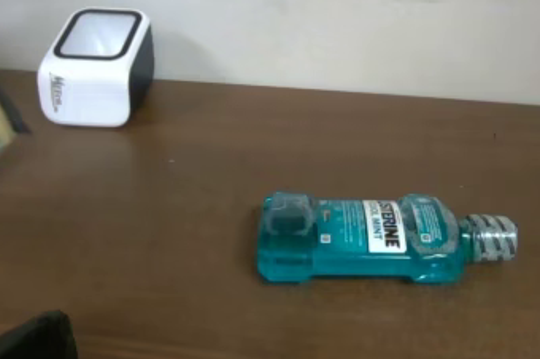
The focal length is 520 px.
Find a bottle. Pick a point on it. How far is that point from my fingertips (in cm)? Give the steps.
Where the fingertips would meet: pixel (321, 339), depth ≈ 9.5 cm
Bottle: pixel (332, 237), depth ≈ 33.2 cm
Ahead = object depth - fingertip depth = 33.2 - 9.5 = 23.7 cm
Right of the fingertips ≈ 0.7 cm
Down from the fingertips ≈ 2.1 cm
Total distance = sqrt(ahead^2 + right^2 + down^2) = sqrt(23.7^2 + 0.7^2 + 2.1^2) = 23.8 cm
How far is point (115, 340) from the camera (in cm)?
29.6
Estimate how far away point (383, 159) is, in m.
0.492
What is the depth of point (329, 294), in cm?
33.4
